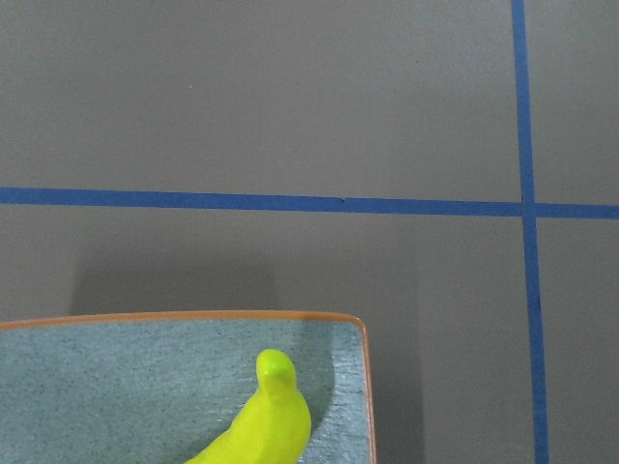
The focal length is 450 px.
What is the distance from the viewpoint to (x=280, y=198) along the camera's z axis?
0.976 feet

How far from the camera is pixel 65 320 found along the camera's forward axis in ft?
0.695

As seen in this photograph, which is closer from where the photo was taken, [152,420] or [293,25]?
[152,420]

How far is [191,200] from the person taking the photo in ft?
0.951

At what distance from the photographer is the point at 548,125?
0.329 meters

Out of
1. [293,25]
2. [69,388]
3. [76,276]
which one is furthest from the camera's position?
[293,25]

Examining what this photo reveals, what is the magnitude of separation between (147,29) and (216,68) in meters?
0.051

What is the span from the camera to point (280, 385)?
0.196 m

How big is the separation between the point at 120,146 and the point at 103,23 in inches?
3.30

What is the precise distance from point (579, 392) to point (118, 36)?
0.396 m

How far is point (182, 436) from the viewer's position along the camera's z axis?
0.227m

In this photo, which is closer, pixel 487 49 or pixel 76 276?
pixel 76 276

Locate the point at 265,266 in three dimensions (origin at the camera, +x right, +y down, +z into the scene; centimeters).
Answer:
(-2.9, 2.1, 29.2)

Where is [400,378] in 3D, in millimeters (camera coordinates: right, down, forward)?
(60, 95, 295)

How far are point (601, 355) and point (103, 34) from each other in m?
0.405

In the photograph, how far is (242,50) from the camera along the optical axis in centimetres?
30.5

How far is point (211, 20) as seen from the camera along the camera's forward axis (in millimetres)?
304

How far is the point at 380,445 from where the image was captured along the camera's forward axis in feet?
0.947

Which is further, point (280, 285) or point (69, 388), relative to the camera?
point (280, 285)

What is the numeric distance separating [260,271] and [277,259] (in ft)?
0.043

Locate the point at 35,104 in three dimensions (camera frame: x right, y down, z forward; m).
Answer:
(-0.174, -0.082, 0.283)

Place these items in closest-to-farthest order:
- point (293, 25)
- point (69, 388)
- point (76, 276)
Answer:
1. point (69, 388)
2. point (76, 276)
3. point (293, 25)

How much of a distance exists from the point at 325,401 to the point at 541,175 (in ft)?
0.739
